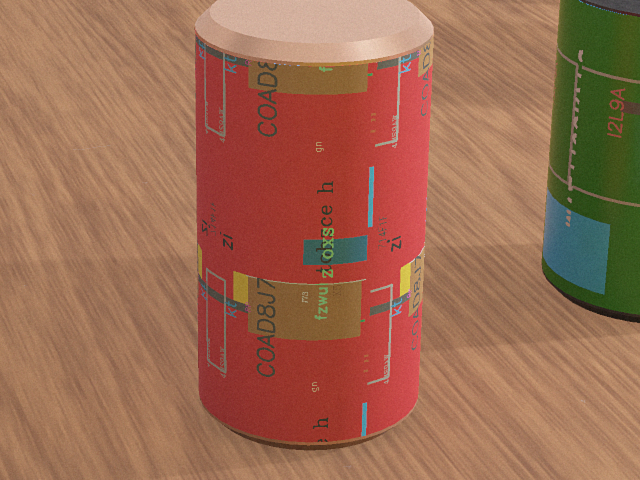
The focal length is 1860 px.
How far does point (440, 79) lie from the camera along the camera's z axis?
0.84 m

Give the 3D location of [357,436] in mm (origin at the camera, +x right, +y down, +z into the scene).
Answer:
(11, 56, 532)

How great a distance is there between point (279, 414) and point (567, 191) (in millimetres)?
143

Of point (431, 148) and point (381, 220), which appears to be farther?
point (431, 148)

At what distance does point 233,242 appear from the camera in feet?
1.68

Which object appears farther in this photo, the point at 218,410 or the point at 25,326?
the point at 25,326

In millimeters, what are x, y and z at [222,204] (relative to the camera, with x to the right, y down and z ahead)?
(-27, -10, 512)

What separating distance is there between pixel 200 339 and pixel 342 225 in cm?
6.6

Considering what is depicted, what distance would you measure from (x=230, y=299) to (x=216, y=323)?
1.2cm

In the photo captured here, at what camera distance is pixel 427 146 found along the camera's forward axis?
1.708ft

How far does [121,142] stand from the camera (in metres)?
0.76

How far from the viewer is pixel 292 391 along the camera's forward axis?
0.52 metres

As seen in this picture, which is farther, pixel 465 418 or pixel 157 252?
pixel 157 252

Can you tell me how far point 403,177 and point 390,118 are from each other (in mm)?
19

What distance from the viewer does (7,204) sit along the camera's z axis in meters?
0.70

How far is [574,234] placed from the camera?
61.4 cm

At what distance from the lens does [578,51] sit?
1.947ft
